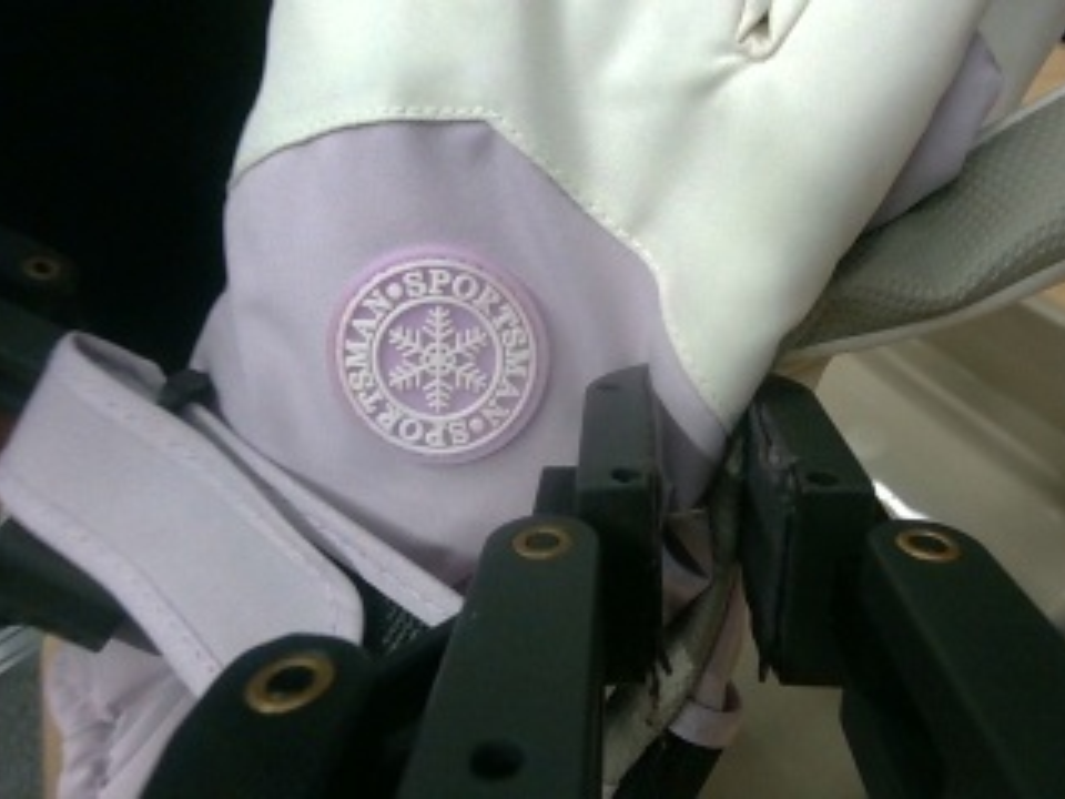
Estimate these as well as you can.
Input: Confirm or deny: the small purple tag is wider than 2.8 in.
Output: No
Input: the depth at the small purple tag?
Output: 4.1 in
